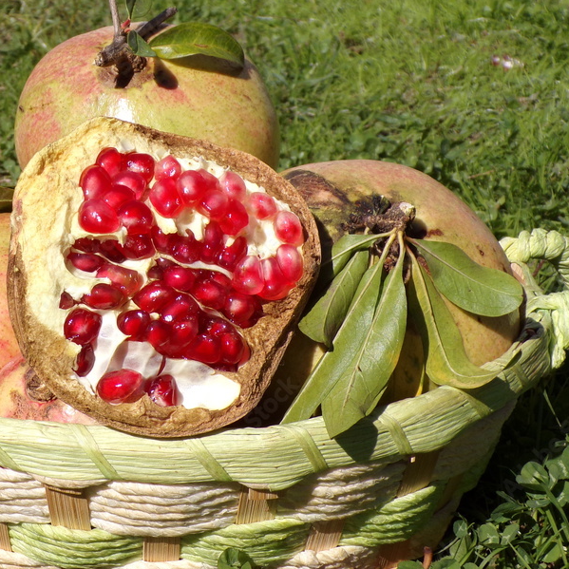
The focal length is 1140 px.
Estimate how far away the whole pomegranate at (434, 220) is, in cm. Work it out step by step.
Endpoints: (317, 162), (419, 394)
Actual size ~ 8.6 cm
Size in pixels = sqrt((419 - 317)**2 + (394 - 162)**2) = 253 px
Depth = focal length * actual size / size in pixels = 1140 * 8.6 / 253 = 38.8 cm
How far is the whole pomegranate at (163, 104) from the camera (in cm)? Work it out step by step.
Endpoints: (14, 116), (276, 114)
Actual size ~ 10.2 cm
Size in pixels = sqrt((276 - 14)**2 + (116 - 114)**2) = 262 px
Depth = focal length * actual size / size in pixels = 1140 * 10.2 / 262 = 44.4 cm
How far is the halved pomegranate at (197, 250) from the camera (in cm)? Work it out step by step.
Endpoints: (161, 131), (161, 438)
Actual size ~ 9.5 cm
Size in pixels = 438 - 131 = 307 px
Depth = focal length * actual size / size in pixels = 1140 * 9.5 / 307 = 35.3 cm
